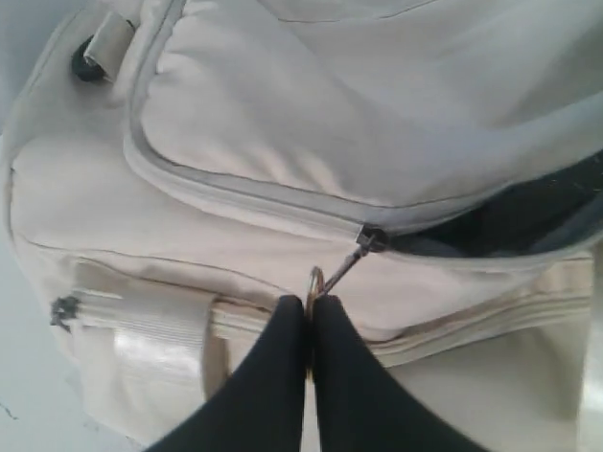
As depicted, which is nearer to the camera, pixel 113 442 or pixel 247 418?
pixel 247 418

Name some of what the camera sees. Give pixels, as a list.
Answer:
- zip slider (369, 238)
- metal pull ring (313, 282)

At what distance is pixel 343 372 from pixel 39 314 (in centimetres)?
39.7

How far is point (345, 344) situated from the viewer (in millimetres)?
92

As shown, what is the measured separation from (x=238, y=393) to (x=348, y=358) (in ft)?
0.070

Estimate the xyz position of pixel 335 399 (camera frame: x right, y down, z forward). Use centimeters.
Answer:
(0.5, 2.7, 7.4)

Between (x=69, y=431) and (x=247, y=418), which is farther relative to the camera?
(x=69, y=431)

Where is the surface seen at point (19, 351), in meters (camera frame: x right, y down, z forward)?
(-0.228, 0.102, 0.391)

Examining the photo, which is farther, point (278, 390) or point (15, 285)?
point (15, 285)

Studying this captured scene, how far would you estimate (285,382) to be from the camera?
8.1 cm

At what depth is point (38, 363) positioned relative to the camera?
383 mm

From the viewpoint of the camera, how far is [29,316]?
406 millimetres

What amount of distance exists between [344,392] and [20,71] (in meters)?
0.636

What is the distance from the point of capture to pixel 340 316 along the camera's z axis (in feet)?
0.342

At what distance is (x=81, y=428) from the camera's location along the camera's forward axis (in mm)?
351

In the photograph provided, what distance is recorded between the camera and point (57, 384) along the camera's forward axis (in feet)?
1.217

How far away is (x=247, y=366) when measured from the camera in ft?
0.278
